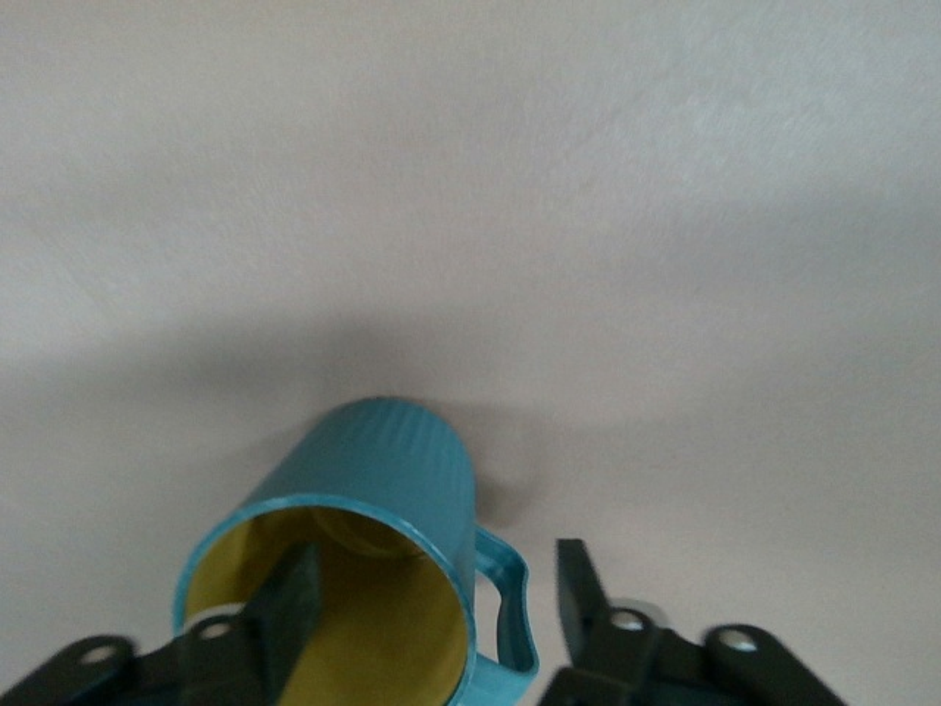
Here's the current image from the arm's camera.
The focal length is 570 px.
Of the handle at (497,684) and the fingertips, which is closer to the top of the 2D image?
the fingertips

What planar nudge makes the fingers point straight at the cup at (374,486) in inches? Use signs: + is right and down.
[-0.6, -1.0]

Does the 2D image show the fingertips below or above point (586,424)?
below

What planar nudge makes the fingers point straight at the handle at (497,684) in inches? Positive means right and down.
[0.7, 1.5]

